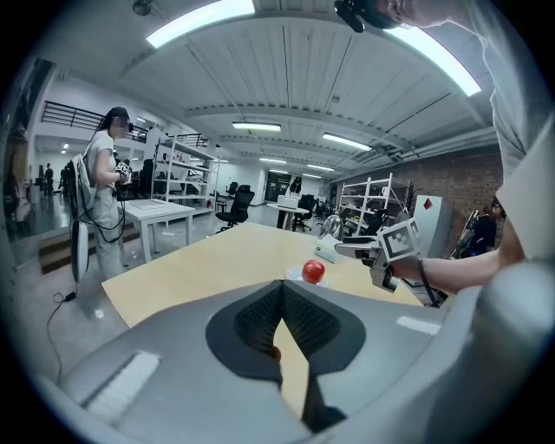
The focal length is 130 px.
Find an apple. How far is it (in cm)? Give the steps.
Position in the image: (313, 270)
Edges: (302, 268), (324, 275)
Span in the image = sqrt((324 - 302)**2 + (275 - 268)**2) = 23 px
Real span ~ 7.2 cm
Depth = focal length * real span / span in the image = 130 * 7.2 / 23 = 40.7 cm
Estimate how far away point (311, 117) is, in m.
2.188
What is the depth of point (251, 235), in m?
0.792
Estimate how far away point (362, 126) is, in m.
2.111
